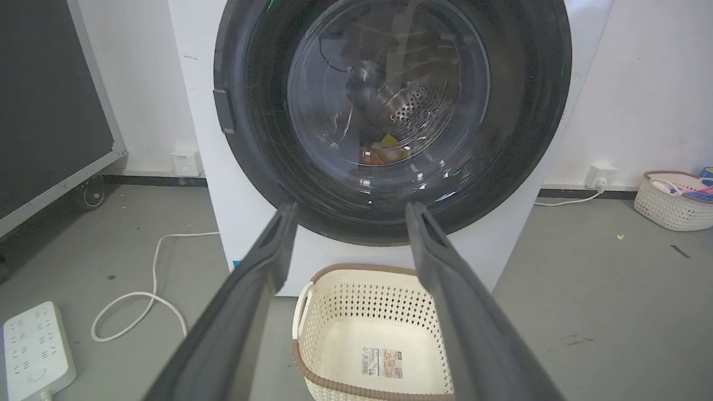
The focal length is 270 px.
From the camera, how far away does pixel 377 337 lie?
0.595 metres

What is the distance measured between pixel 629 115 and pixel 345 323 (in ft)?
4.163

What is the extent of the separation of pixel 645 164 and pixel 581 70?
1.126 meters

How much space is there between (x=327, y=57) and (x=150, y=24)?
2.695 feet

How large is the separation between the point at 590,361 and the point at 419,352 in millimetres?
377

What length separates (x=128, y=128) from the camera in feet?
3.318

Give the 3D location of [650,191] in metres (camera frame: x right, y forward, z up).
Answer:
(1.177, 1.018, 0.010)

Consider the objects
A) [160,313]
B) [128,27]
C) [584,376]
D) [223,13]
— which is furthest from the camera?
[128,27]

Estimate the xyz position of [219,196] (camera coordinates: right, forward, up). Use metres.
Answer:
(-0.248, 0.497, -0.004)

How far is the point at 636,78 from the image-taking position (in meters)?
0.905

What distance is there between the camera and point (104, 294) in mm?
665

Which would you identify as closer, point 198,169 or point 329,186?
point 329,186

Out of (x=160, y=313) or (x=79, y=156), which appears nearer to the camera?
(x=160, y=313)

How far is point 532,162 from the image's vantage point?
16.38 inches

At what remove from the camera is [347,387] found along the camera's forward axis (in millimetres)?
375

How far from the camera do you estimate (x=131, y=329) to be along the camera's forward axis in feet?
1.934

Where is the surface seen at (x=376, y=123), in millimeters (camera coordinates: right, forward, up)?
(37, 469, 121)

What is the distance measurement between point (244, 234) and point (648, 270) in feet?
3.837

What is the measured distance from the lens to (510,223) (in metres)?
0.535

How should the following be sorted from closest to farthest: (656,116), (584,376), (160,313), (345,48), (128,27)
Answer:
(345,48) < (584,376) < (160,313) < (128,27) < (656,116)

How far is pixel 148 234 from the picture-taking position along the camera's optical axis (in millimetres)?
870

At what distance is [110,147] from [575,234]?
172.2 cm

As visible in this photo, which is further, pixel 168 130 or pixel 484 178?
pixel 168 130
